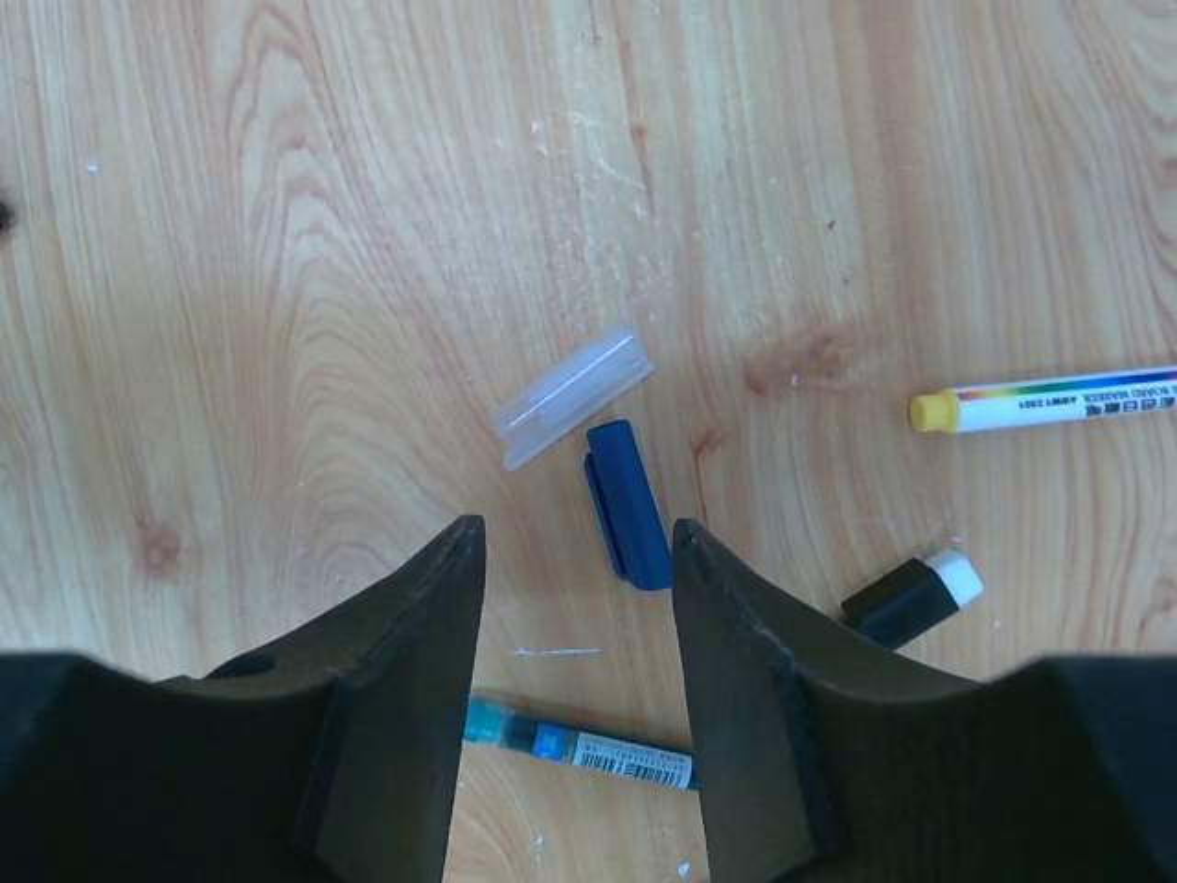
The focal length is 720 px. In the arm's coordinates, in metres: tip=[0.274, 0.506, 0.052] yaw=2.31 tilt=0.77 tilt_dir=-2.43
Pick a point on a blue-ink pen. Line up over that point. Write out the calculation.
Blue-ink pen: at (491, 725)
Going straight down, the gripper lands at: (554, 502)
Error right in the image ≈ -0.016 m
Error up in the image ≈ -0.057 m
Image right, in the arm's axes = (cos(yaw), sin(yaw)) = (cos(2.31), sin(2.31)) = (-0.674, 0.739)
Image up, in the arm's axes = (-sin(yaw), cos(yaw)) = (-0.739, -0.674)
Move = error right · image right + error up · image up = -0.016 · (-0.674, 0.739) + (-0.057) · (-0.739, -0.674) = (0.053, 0.027) m
Goal = tip + move = (0.274, 0.506) + (0.053, 0.027) = (0.327, 0.533) m
Distance to move = √(0.053² + 0.027²) = 0.059 m
Lined up before moving (within 0.02 m)? 0.059 ≥ 0.02, so no
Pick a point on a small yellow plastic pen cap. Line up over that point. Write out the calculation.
Small yellow plastic pen cap: at (933, 412)
Going straight down, the gripper lands at: (554, 502)
Error right in the image ≈ 0.090 m
Error up in the image ≈ 0.023 m
Image right, in the arm's axes = (cos(yaw), sin(yaw)) = (cos(2.31), sin(2.31)) = (-0.674, 0.739)
Image up, in the arm's axes = (-sin(yaw), cos(yaw)) = (-0.739, -0.674)
Move = error right · image right + error up · image up = 0.090 · (-0.674, 0.739) + 0.023 · (-0.739, -0.674) = (-0.078, 0.051) m
Goal = tip + move = (0.274, 0.506) + (-0.078, 0.051) = (0.196, 0.557) m
Distance to move = √((-0.078)² + 0.051²) = 0.093 m
Lined up before moving (within 0.02 m)? 0.093 ≥ 0.02, so no
